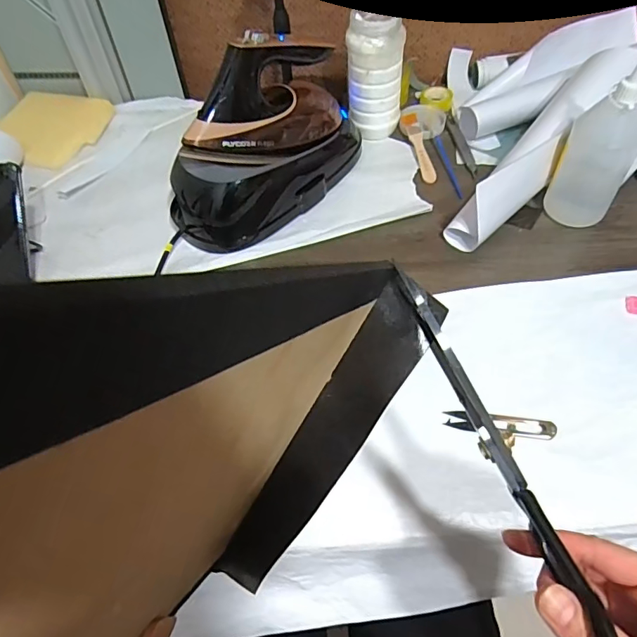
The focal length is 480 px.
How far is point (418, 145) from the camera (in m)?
0.710
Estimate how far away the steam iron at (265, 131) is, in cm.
61.9
